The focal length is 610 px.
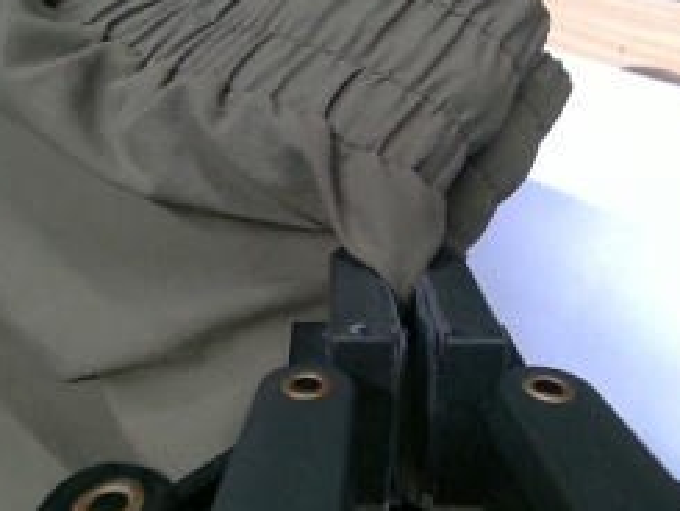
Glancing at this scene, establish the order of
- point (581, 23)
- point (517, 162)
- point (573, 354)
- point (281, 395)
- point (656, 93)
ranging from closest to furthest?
point (281, 395)
point (517, 162)
point (573, 354)
point (656, 93)
point (581, 23)

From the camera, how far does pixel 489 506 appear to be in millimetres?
75

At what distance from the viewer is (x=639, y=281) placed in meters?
0.193

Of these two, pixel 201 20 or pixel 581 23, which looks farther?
pixel 581 23

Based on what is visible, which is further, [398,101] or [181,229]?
[181,229]

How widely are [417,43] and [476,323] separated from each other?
0.046 m

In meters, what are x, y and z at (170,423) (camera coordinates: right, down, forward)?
(-0.030, 0.030, 0.108)

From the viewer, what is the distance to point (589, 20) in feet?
1.022

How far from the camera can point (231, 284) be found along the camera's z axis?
10.9 centimetres

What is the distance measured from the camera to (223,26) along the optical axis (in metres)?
0.113

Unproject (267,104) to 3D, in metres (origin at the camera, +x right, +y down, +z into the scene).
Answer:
(-0.012, -0.024, 0.096)

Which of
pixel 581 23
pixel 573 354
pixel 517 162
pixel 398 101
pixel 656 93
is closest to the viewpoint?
pixel 398 101

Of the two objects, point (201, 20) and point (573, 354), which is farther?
point (573, 354)

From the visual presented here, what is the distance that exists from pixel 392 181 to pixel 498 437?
39 millimetres

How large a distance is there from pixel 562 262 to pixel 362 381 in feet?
0.474

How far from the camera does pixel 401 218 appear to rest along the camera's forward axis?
9.0 cm

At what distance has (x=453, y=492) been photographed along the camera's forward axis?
0.256 ft

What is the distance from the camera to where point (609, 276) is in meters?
0.195

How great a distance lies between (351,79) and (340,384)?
4.9 cm

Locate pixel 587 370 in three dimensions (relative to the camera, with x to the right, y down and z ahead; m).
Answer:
(0.072, 0.034, 0.177)

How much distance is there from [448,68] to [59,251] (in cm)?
9.0

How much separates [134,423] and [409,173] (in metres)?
0.069

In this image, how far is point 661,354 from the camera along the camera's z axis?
0.177 meters
